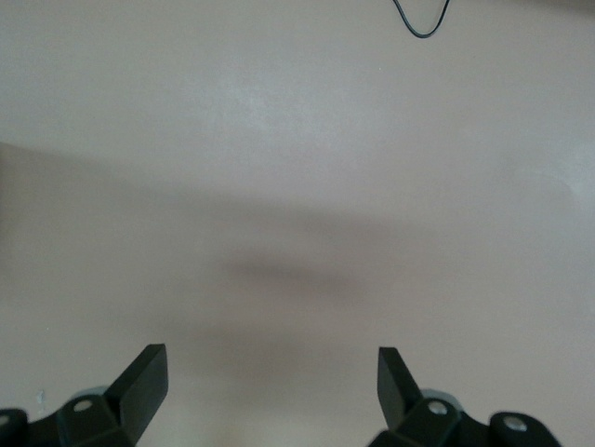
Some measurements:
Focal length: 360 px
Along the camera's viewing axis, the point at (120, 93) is 50.1 centimeters out.
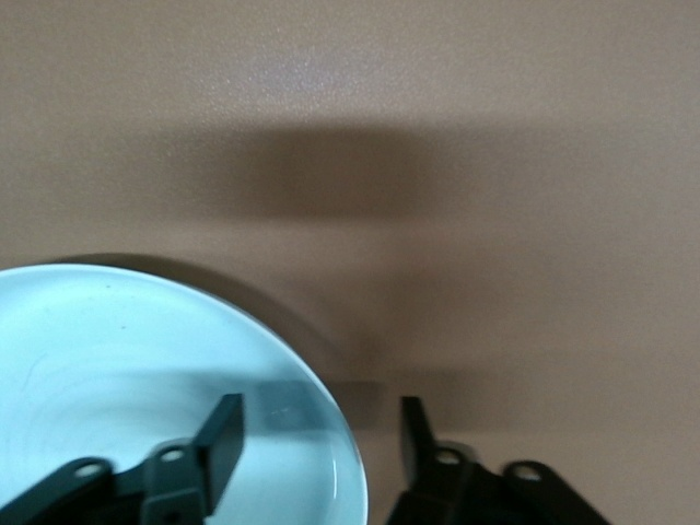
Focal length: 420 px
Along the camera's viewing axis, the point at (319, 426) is 16.3 centimeters out.
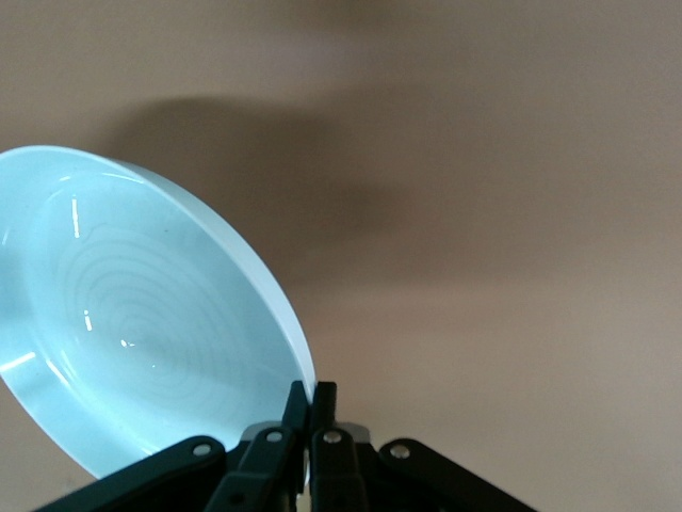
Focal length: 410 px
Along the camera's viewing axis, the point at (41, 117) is 22.7 centimeters out.
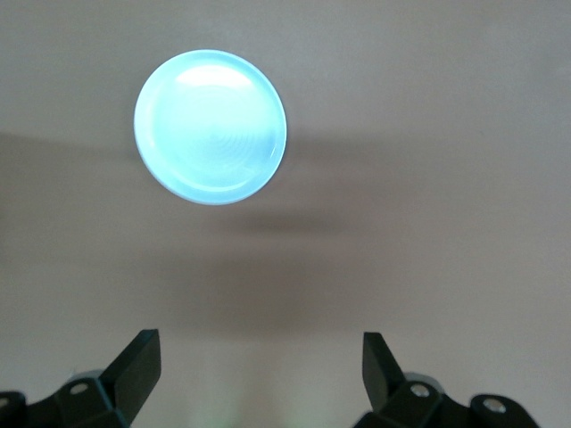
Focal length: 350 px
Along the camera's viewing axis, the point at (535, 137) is 45.5 centimeters out.
